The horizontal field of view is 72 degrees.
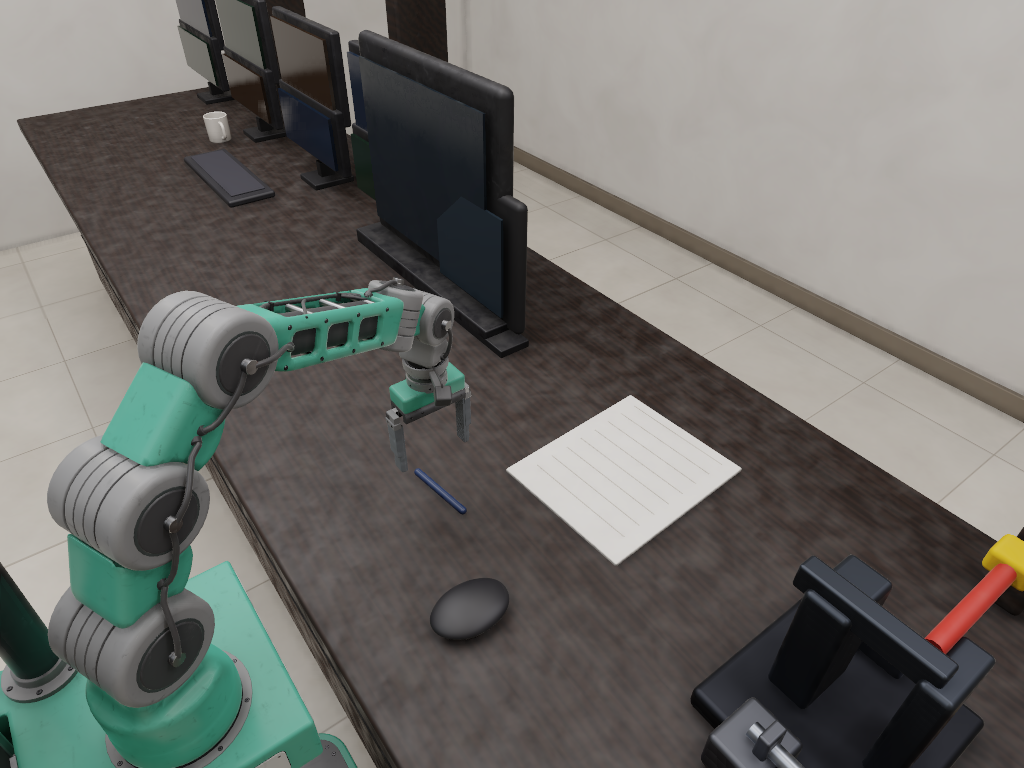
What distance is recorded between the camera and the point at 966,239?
2.550 metres

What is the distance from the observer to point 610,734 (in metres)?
0.937

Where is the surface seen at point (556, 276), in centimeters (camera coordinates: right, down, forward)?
(11.8, -28.5, 187.4)

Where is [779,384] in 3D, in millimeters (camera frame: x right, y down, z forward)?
(1051, 2, 2776)

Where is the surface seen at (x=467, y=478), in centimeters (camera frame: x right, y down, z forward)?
(-8.2, 17.4, 129.8)

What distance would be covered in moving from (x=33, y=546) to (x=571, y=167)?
3.231m

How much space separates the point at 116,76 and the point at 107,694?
3654 millimetres

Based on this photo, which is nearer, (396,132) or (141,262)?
(396,132)

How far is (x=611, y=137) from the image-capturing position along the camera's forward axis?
3803mm

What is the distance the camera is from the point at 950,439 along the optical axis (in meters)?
2.536

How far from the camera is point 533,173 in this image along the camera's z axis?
4412mm

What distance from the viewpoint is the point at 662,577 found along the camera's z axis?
3.712ft

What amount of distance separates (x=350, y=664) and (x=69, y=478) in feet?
1.694

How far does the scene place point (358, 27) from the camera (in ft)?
13.386

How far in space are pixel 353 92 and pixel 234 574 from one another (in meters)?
1.394

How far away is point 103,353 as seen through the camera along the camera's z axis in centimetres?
290.1

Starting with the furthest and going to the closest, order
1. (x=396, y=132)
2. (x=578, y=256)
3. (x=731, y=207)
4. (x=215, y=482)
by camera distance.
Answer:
(x=578, y=256), (x=731, y=207), (x=215, y=482), (x=396, y=132)

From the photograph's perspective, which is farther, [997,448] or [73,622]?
[997,448]

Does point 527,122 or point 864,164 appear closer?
point 864,164

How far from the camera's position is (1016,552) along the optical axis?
85.5 centimetres

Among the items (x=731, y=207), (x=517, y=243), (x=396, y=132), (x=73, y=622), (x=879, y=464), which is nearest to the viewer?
(x=73, y=622)

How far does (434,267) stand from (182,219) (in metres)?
0.864

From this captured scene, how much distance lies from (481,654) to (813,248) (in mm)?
2636
